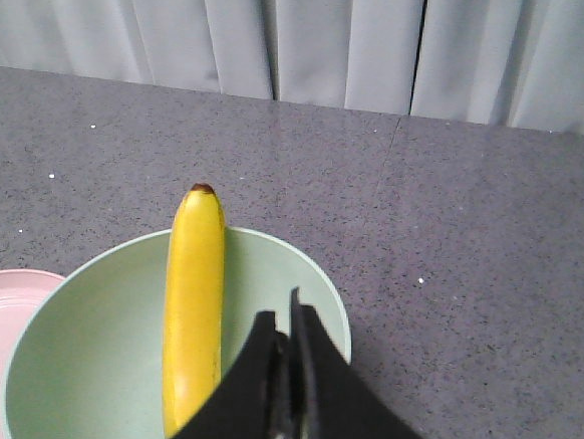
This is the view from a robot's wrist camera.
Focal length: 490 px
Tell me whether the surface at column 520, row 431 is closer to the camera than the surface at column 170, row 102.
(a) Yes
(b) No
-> a
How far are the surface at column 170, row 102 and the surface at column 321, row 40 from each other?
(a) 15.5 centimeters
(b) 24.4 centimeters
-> b
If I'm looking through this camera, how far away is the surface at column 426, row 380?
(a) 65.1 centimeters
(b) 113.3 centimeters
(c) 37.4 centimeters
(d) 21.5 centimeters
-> c
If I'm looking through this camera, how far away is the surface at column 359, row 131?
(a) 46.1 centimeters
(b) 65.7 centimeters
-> b
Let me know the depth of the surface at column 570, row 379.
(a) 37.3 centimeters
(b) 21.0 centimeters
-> a
